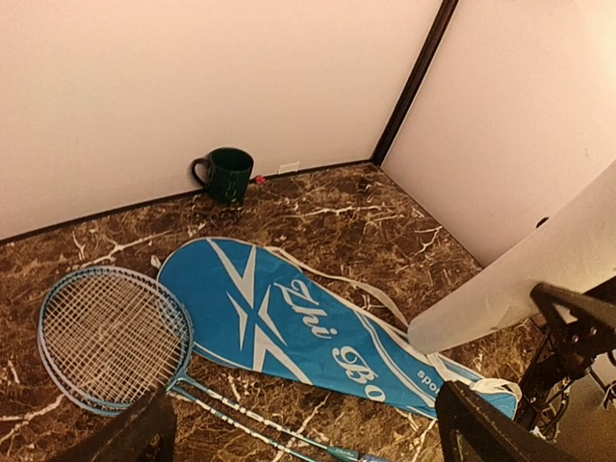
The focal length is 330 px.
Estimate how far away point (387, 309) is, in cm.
58.6
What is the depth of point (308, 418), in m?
0.405
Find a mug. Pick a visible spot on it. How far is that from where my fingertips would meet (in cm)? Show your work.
Where the fingertips would meet: pixel (307, 407), depth ≈ 9.2 cm
Mug: pixel (227, 173), depth ≈ 61.0 cm
Ahead = object depth − fingertip depth = 61.0 − 9.2 = 51.8 cm
Right of the fingertips ≈ -13.9 cm
Down from the fingertips ≈ -16.5 cm
Total distance = √(ahead² + right² + down²) = √(51.8² + (-13.9)² + (-16.5)²) = 56.1 cm
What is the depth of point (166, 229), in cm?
57.3
